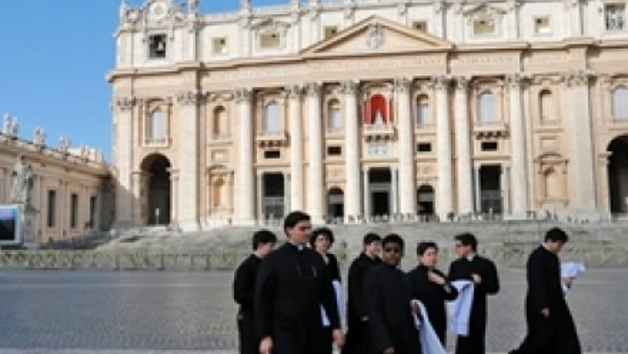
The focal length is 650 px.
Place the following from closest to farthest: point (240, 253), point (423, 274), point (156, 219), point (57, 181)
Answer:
1. point (423, 274)
2. point (240, 253)
3. point (57, 181)
4. point (156, 219)

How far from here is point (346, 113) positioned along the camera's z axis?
49.5 metres

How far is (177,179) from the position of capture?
169ft

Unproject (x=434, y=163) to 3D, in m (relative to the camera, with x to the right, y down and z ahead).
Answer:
(8.91, -1.00, 49.13)

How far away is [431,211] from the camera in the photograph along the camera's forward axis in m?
49.7

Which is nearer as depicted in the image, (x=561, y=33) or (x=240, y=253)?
(x=240, y=253)

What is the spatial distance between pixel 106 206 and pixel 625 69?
4204cm

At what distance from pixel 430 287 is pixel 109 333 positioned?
551cm

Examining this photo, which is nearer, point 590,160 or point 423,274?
point 423,274

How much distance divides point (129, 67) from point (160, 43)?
130 inches

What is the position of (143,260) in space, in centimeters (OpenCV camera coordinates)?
(-705, 345, 2644)

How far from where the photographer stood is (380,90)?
1979 inches

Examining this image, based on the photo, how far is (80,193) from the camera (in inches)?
1984

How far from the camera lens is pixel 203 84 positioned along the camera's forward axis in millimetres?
52082

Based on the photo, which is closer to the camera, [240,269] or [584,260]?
[240,269]

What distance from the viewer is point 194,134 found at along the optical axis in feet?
168

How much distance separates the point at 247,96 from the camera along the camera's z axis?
166 ft

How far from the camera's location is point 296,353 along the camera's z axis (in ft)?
14.5

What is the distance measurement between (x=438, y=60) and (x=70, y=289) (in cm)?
3763

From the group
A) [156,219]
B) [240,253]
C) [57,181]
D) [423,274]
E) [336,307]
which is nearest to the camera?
[336,307]

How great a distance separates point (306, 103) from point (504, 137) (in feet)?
49.2

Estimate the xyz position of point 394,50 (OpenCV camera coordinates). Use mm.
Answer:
(5927, -9352, 49008)

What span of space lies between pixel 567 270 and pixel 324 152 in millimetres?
43371
